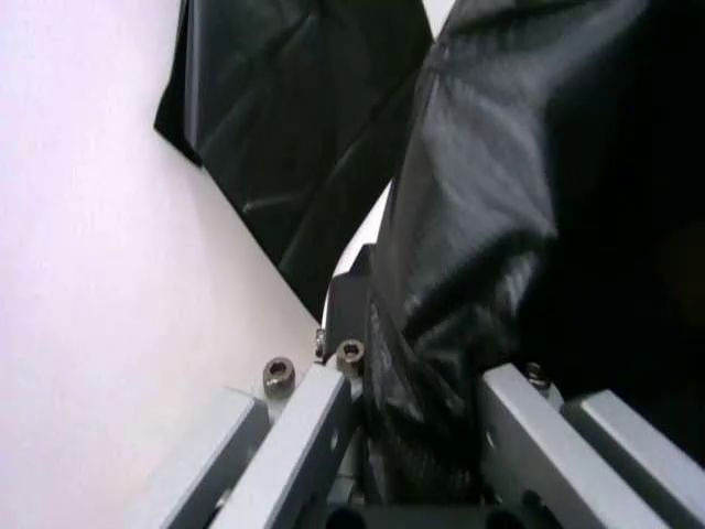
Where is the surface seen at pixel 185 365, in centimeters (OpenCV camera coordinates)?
(-19.1, 8.5, 40.9)

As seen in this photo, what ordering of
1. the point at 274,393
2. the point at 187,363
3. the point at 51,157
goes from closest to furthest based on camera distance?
1. the point at 274,393
2. the point at 51,157
3. the point at 187,363

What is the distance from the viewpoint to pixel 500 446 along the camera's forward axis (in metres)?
0.079

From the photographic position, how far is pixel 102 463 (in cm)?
37.9

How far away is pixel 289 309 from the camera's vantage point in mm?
471

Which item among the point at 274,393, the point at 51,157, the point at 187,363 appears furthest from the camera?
the point at 187,363

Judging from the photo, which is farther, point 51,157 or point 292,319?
point 292,319

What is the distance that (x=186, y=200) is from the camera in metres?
0.381

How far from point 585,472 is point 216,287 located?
0.403m

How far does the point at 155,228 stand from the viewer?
36.9 cm

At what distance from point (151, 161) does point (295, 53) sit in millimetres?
172

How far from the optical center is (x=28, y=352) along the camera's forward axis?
0.329 meters

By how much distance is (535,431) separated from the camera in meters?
0.069

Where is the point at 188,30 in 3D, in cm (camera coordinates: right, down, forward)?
(-15.6, -17.1, 34.1)

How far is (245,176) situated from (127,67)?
12.8 centimetres

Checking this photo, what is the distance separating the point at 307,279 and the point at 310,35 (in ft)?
0.677

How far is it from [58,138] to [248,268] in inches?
7.85

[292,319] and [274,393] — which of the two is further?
[292,319]

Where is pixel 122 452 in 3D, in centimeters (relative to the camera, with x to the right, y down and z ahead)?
(-25.1, 15.2, 38.8)

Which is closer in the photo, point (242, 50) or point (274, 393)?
point (274, 393)

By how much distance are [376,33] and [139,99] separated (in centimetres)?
26.7

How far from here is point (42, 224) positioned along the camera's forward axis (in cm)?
31.9

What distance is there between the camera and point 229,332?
1.415 ft
